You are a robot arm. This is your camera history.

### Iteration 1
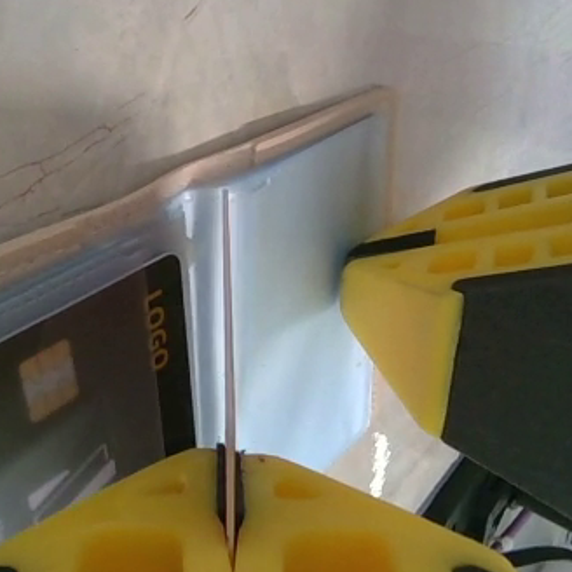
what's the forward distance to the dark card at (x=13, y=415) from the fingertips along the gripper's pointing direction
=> 0.009 m.

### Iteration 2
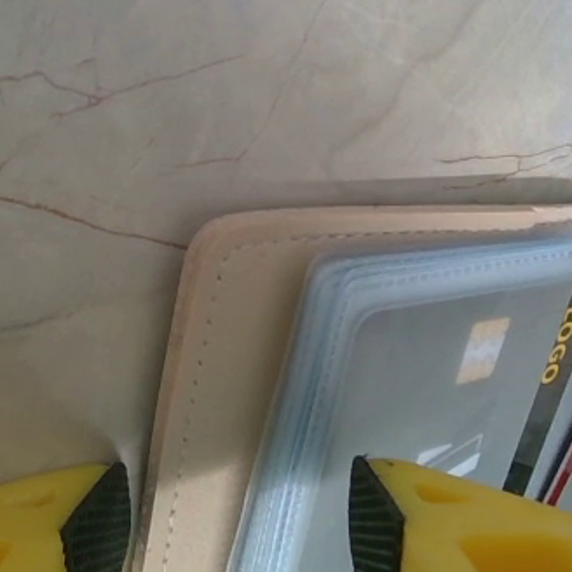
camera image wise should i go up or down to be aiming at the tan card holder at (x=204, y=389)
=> Up.
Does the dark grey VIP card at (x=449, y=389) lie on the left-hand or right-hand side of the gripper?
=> Right.

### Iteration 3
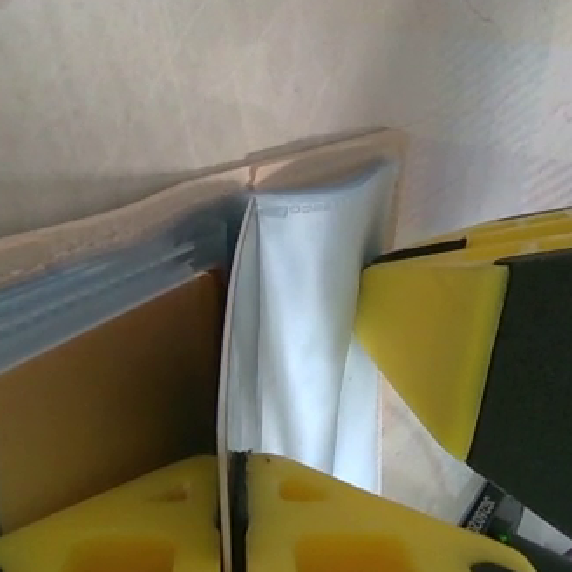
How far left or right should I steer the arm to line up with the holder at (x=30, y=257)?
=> Left 0.023 m.
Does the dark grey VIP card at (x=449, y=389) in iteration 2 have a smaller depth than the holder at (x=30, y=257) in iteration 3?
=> No.
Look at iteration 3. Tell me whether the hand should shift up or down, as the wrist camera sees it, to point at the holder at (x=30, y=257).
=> Up.
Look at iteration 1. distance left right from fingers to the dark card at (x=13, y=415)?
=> Left 0.032 m.
